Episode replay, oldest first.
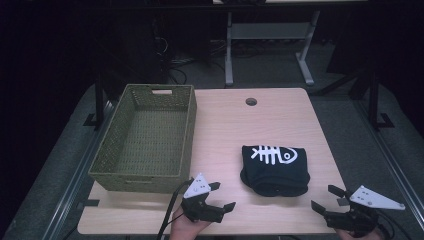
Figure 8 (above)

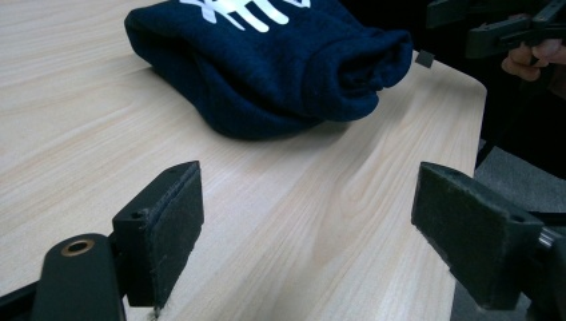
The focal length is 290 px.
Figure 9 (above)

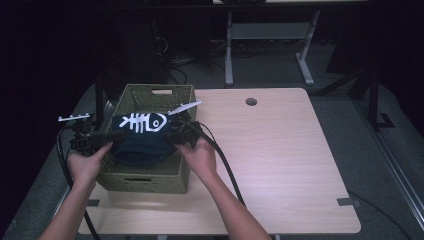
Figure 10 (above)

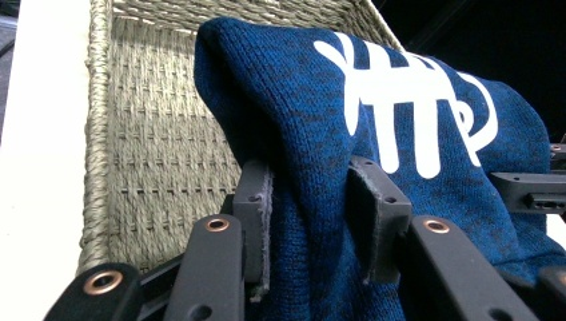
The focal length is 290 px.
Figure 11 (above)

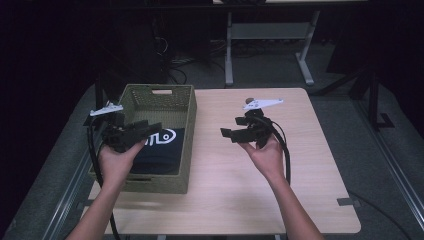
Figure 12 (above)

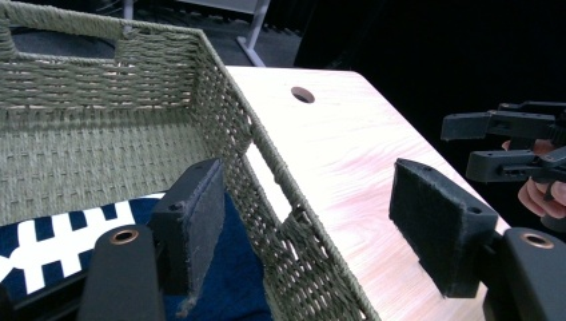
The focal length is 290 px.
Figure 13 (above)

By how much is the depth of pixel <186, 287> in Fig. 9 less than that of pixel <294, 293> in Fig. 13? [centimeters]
11.9 centimetres.
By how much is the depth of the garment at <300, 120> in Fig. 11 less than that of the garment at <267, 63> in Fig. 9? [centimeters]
11.3 centimetres.
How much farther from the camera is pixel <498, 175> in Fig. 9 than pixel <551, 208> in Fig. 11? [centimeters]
106.8 centimetres.
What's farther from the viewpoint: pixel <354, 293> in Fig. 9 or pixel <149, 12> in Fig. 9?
Pixel <149, 12> in Fig. 9.
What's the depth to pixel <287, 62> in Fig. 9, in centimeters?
19.3 centimetres.
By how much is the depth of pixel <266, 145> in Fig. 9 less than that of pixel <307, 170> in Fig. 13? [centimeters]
22.0 centimetres.
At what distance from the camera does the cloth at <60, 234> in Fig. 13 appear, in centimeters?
19.4 centimetres.
